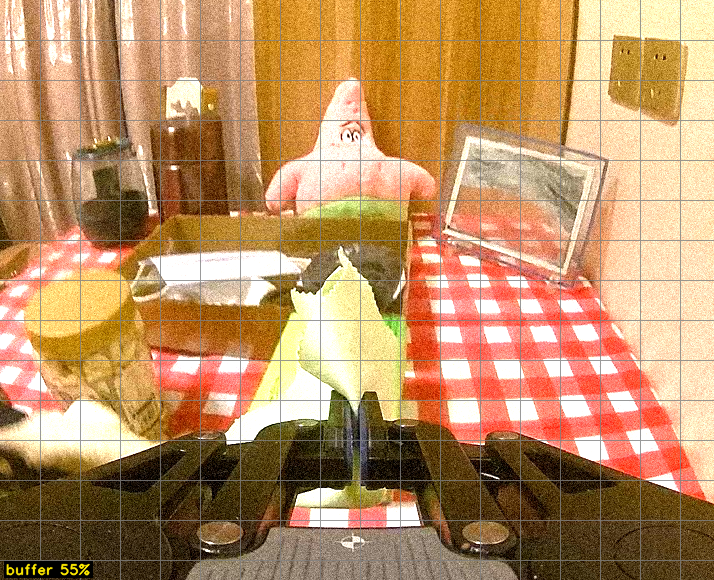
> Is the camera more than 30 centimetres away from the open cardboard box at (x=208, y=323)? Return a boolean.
true
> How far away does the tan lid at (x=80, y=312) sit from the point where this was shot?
about 28.3 centimetres
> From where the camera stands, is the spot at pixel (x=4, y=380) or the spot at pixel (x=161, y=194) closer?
the spot at pixel (x=4, y=380)
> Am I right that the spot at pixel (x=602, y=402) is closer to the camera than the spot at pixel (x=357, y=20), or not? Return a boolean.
true
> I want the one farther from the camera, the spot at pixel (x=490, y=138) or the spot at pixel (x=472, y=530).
the spot at pixel (x=490, y=138)
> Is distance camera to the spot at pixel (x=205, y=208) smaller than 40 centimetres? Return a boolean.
false
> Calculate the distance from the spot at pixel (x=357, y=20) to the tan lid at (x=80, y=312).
about 55.8 centimetres
